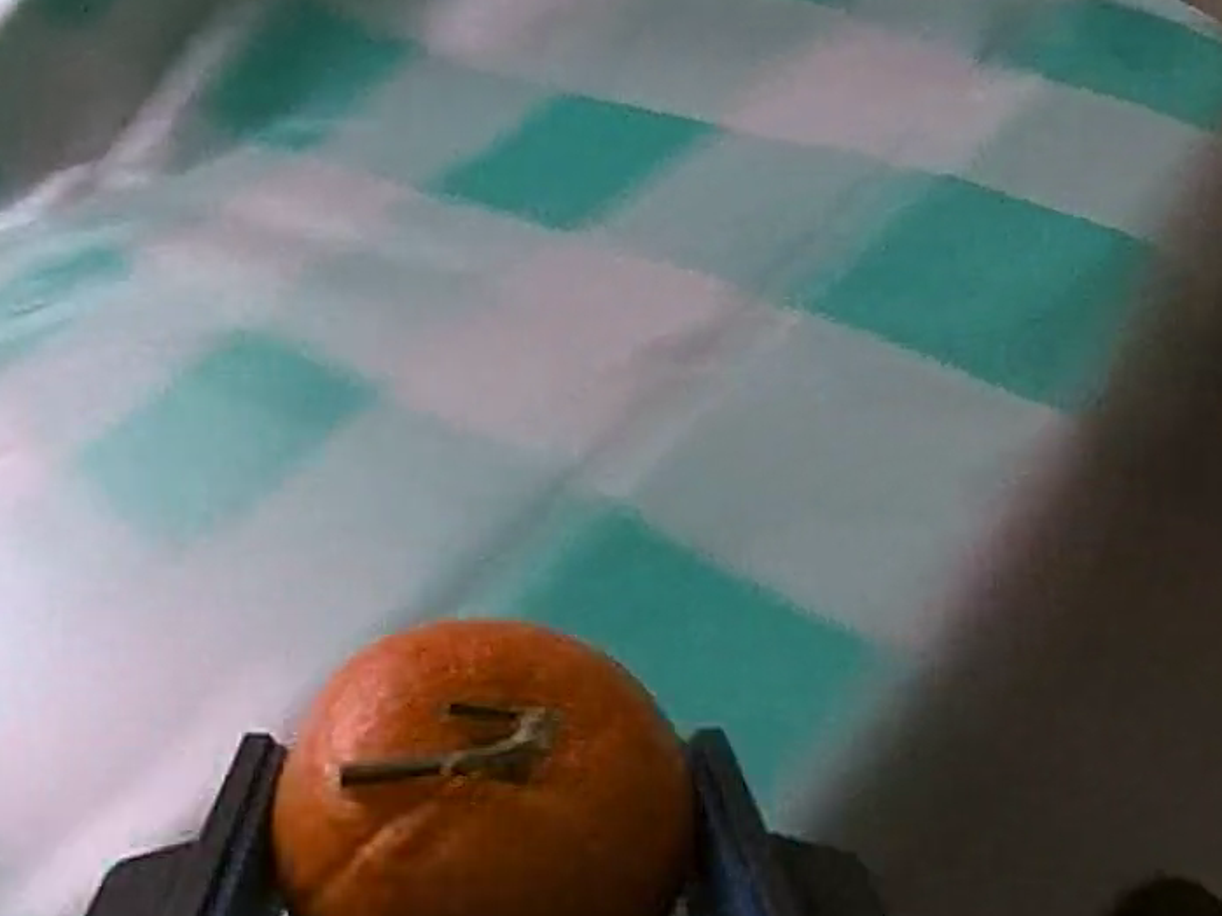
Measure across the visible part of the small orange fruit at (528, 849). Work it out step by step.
True size ≈ 3.9 cm
Opposite edges: (288, 754), (670, 906)
Apparent size = √((670 − 288)² + (906 − 754)²) = 411 px
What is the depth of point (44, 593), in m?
0.195
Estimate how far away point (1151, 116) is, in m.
0.215
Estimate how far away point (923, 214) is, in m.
0.207
